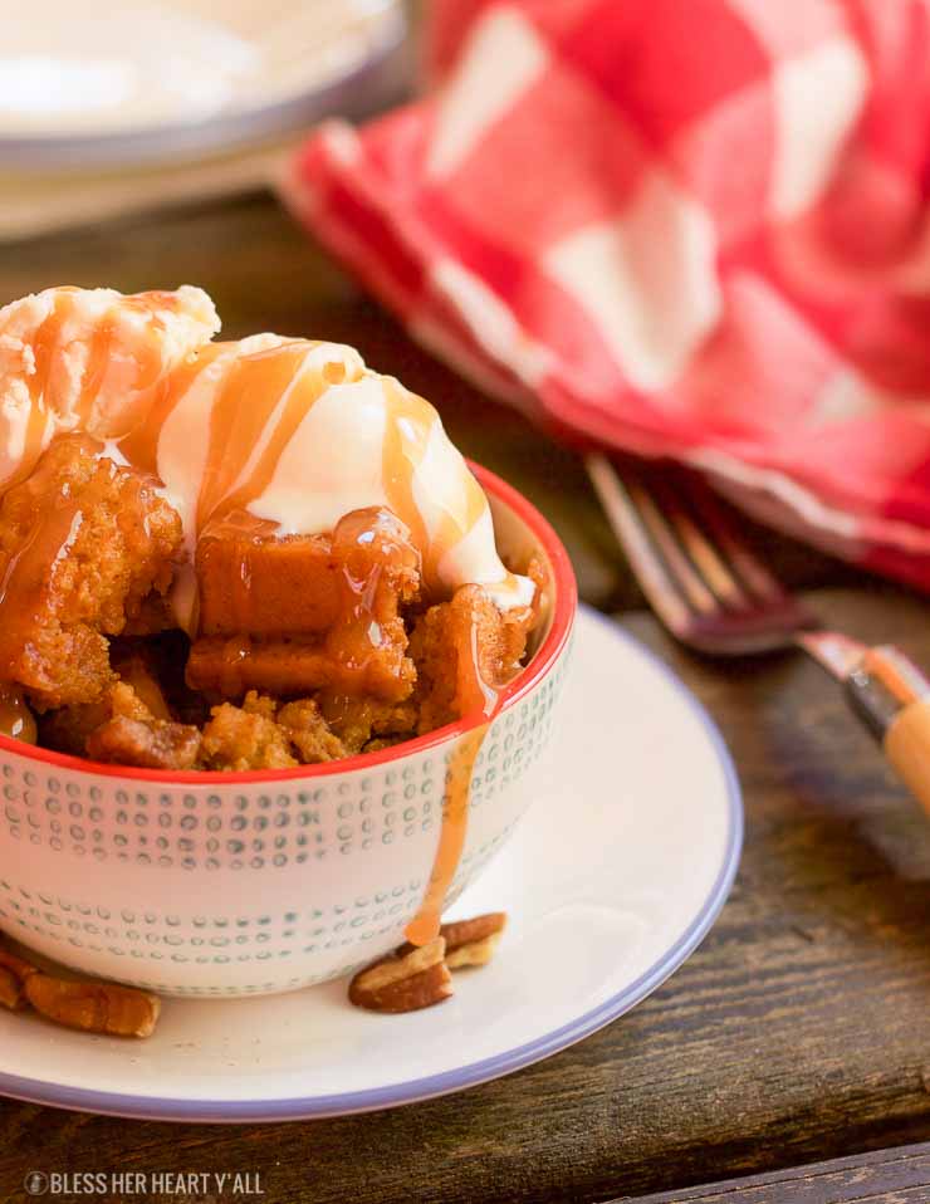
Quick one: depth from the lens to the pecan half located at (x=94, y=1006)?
~0.443 m

